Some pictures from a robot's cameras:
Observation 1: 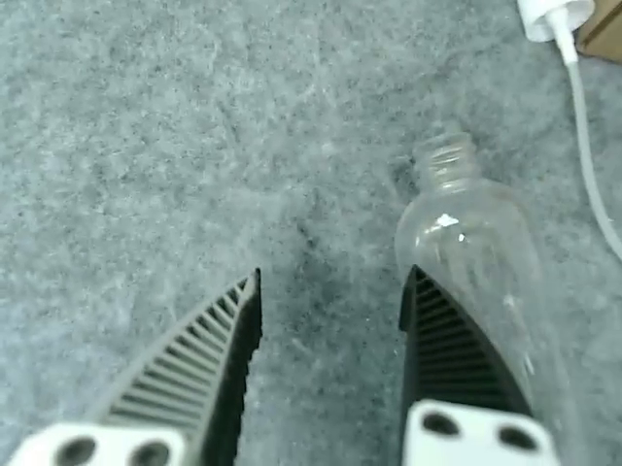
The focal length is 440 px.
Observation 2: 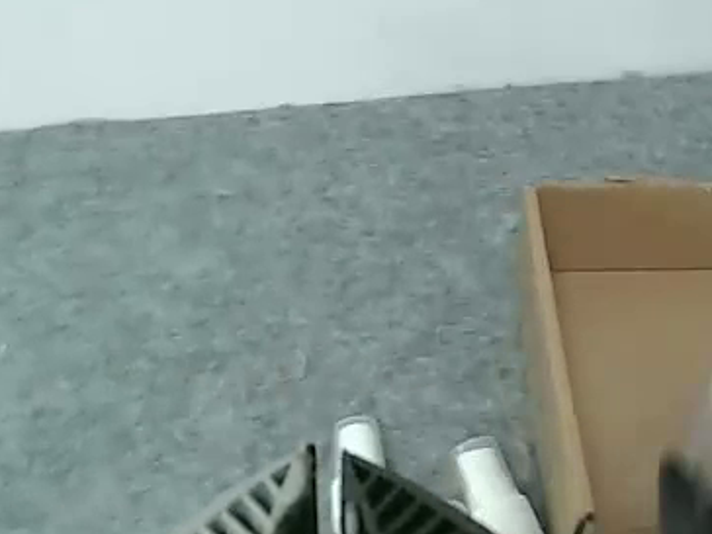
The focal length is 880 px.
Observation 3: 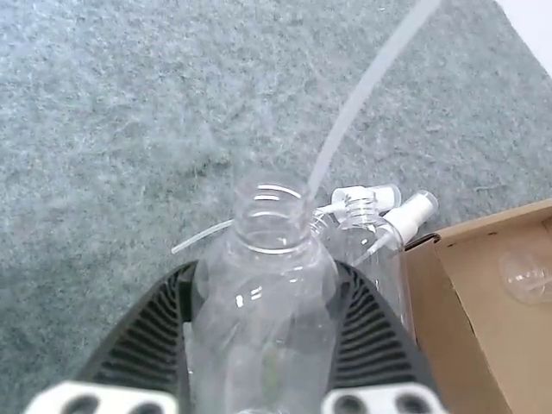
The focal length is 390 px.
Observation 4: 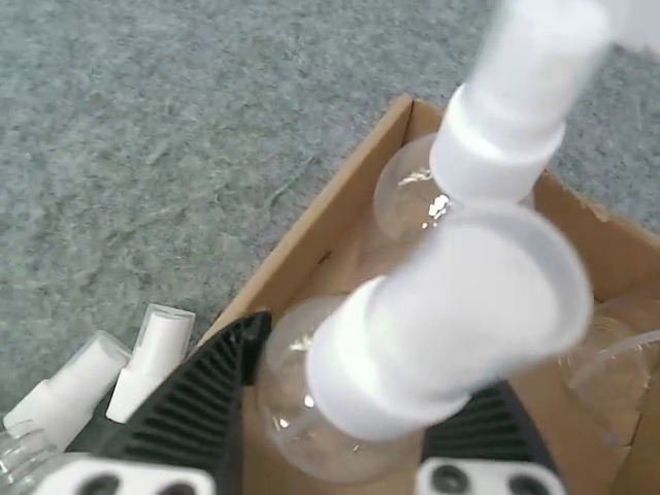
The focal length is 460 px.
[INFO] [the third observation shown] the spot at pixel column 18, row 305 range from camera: 19 centimeters
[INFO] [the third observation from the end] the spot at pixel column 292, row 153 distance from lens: 52 centimeters
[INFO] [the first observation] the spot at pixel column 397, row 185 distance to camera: 18 centimeters
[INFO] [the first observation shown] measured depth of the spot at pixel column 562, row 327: 17 centimeters
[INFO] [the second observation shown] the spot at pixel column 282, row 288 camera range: 44 centimeters
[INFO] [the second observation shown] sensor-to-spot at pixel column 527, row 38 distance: 58 centimeters
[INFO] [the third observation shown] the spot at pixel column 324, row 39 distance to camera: 31 centimeters
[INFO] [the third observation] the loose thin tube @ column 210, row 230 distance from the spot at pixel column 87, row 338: 8 centimeters
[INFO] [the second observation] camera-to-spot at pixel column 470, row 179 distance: 50 centimeters
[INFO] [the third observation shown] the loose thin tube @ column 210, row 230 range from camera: 22 centimeters
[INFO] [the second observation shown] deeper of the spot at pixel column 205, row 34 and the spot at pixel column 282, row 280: the spot at pixel column 205, row 34
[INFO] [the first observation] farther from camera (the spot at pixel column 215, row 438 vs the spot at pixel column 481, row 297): the spot at pixel column 481, row 297
